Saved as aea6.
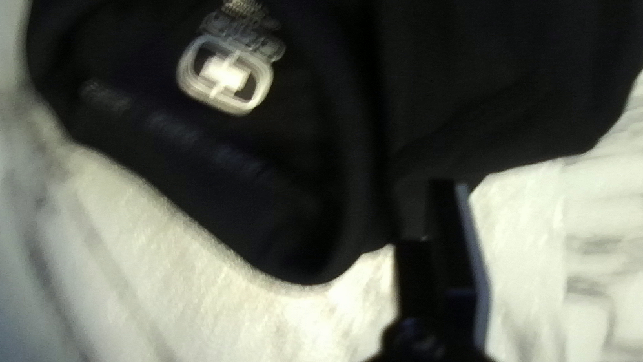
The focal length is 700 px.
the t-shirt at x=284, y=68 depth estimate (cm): 31.2
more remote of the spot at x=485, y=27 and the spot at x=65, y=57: spot at x=65, y=57
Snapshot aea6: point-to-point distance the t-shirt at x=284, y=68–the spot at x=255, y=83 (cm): 1.6
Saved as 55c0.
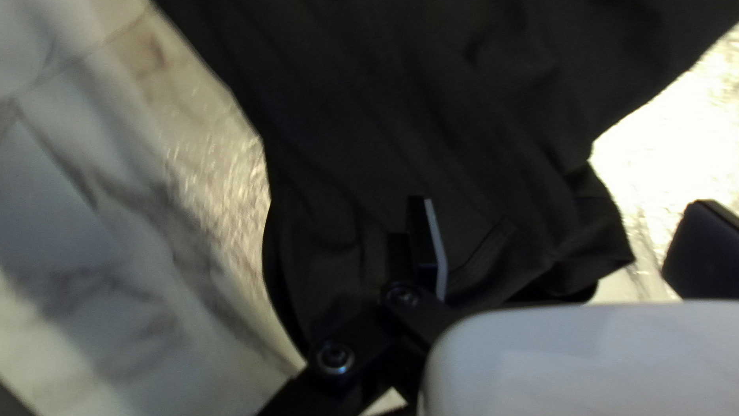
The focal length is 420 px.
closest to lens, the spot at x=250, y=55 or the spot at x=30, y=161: spot at x=250, y=55
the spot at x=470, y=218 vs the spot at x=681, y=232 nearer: spot at x=681, y=232
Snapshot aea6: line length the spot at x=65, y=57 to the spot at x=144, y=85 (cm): 4.1
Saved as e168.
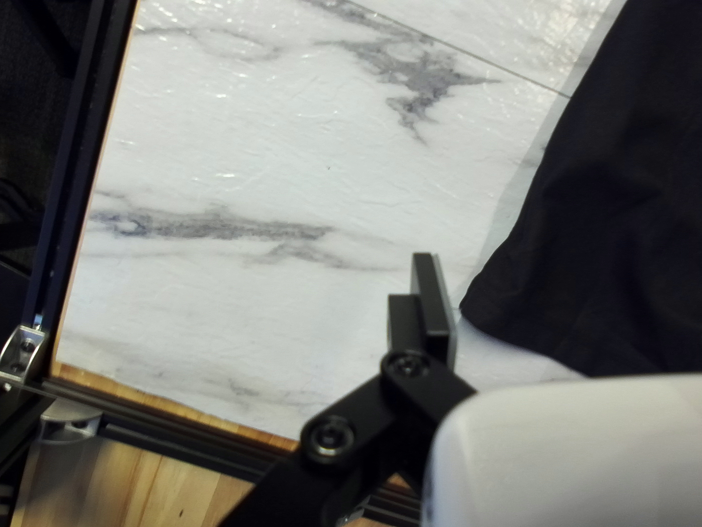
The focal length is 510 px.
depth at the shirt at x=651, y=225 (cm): 30.5
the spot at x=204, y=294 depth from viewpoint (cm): 32.8
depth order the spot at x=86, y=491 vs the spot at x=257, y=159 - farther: spot at x=86, y=491
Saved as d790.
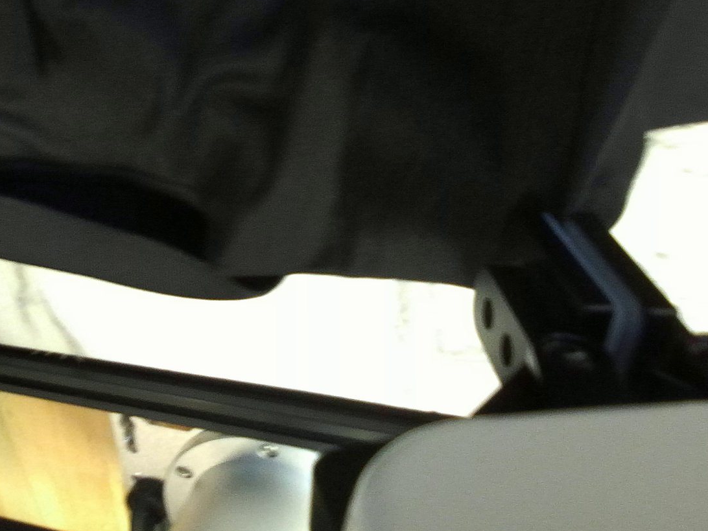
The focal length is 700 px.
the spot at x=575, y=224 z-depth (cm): 14.6
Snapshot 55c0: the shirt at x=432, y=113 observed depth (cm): 19.7
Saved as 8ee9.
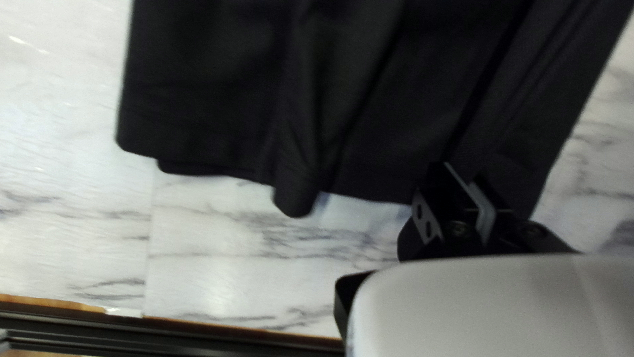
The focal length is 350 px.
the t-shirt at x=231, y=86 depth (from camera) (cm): 16.0
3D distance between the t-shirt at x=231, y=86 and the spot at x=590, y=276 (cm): 14.3
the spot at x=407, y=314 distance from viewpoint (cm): 6.9
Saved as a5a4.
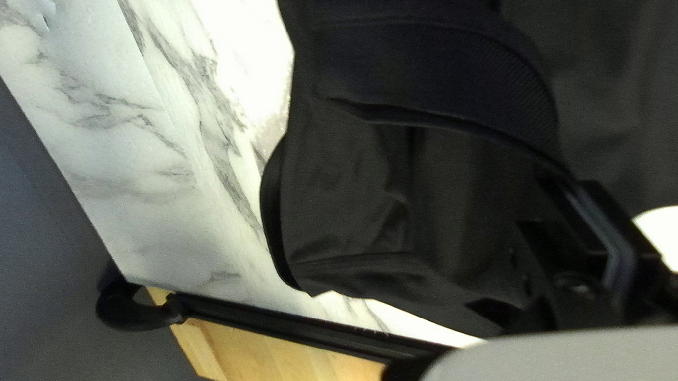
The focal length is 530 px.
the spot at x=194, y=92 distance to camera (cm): 34.2
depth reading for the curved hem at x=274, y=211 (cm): 32.0
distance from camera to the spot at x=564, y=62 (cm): 22.2
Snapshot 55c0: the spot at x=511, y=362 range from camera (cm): 6.8
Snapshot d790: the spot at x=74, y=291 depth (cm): 33.0
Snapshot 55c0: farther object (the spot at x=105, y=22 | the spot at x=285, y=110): spot at x=105, y=22
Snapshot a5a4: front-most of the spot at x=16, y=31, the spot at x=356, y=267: spot at x=356, y=267
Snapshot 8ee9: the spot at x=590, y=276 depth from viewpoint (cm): 7.5
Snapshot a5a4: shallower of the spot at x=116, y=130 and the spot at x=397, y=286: spot at x=397, y=286
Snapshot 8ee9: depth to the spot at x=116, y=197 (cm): 19.6
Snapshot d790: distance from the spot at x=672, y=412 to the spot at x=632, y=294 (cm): 4.5
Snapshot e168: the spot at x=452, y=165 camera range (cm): 30.3
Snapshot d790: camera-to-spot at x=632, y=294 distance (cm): 12.5
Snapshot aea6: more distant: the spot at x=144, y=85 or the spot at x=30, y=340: spot at x=30, y=340
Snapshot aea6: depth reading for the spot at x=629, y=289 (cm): 29.4
